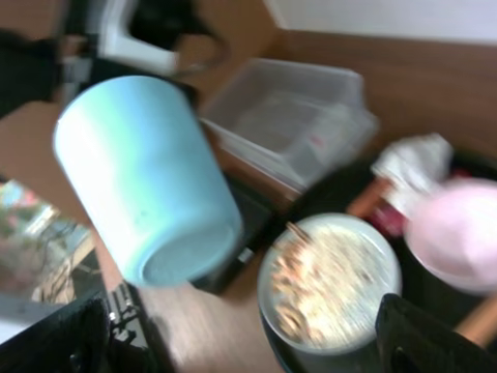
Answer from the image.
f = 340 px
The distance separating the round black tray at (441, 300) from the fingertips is 36.8 cm.
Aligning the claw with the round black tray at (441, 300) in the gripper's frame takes 22.5 cm to the right and 19.9 cm down.
